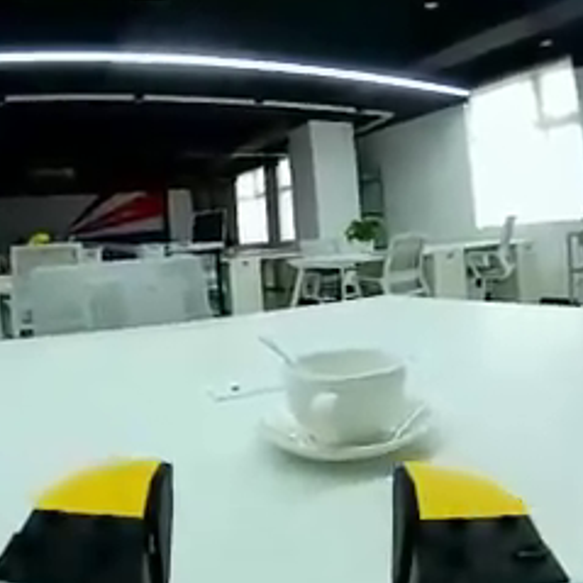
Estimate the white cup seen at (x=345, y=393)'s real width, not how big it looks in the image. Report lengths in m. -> approximately 0.092 metres
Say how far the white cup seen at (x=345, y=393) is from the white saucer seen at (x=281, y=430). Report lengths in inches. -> approximately 2.8 inches
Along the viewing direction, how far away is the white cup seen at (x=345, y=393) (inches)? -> approximately 13.9 inches
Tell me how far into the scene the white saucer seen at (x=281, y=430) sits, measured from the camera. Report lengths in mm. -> approximately 388 millimetres
